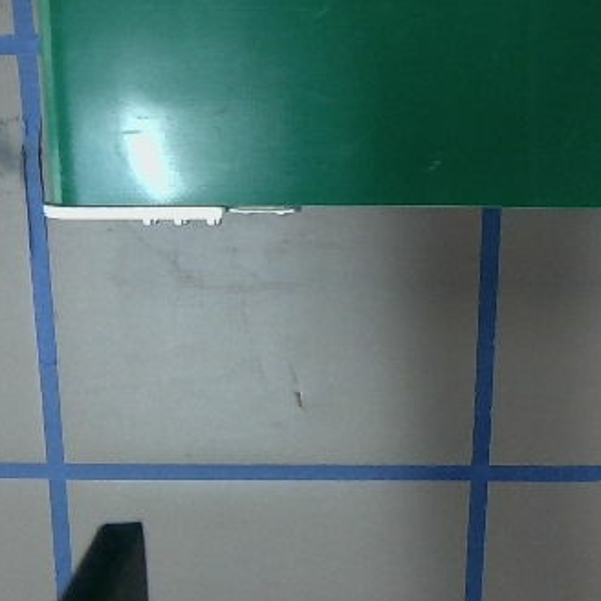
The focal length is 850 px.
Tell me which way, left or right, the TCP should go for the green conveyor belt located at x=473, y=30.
Pretty sure it's right.
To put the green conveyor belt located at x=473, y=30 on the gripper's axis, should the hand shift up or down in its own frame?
Go up.
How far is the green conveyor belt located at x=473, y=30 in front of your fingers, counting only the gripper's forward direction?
Around 0.217 m forward.
